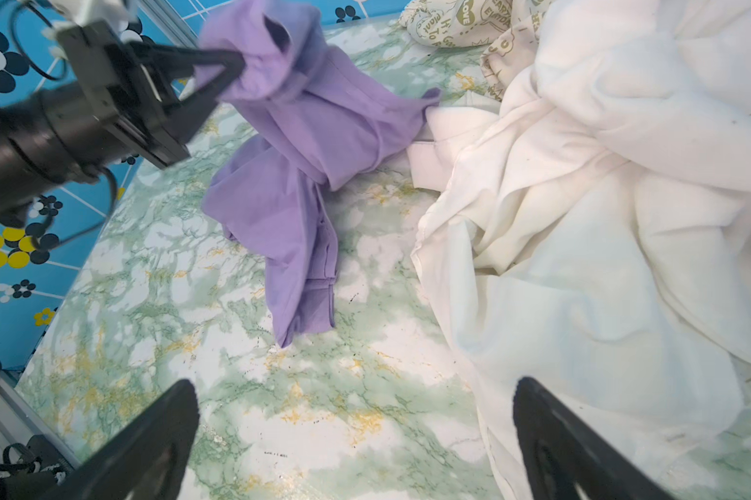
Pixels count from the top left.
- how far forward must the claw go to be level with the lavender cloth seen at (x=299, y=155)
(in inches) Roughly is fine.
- ~10in
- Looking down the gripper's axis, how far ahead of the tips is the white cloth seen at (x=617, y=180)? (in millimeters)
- ~123mm
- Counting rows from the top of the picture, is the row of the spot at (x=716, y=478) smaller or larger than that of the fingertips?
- larger
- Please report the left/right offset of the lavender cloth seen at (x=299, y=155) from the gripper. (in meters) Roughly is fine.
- 0.05m left
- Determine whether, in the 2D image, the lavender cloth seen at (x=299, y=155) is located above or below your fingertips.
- above
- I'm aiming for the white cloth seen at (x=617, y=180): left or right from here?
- right
